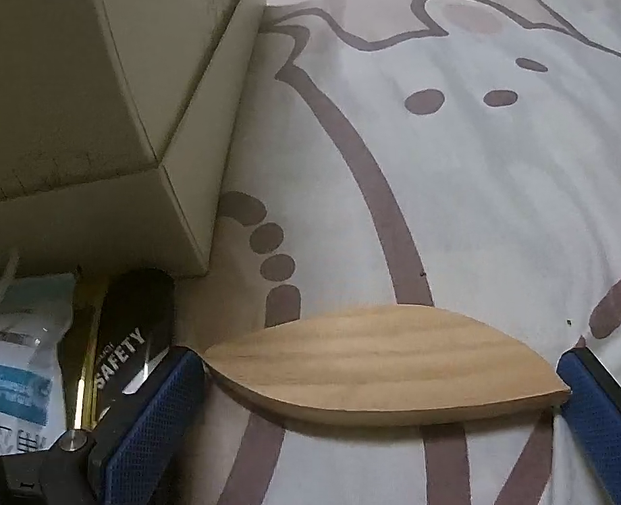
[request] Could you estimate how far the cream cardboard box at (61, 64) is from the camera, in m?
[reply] 0.078 m
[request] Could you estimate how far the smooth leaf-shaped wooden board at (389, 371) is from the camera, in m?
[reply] 0.103 m
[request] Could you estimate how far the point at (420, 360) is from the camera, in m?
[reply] 0.103 m
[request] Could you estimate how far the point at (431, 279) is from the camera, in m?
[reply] 0.128 m
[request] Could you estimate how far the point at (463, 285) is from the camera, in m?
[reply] 0.124 m
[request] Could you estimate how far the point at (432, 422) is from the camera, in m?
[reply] 0.097 m
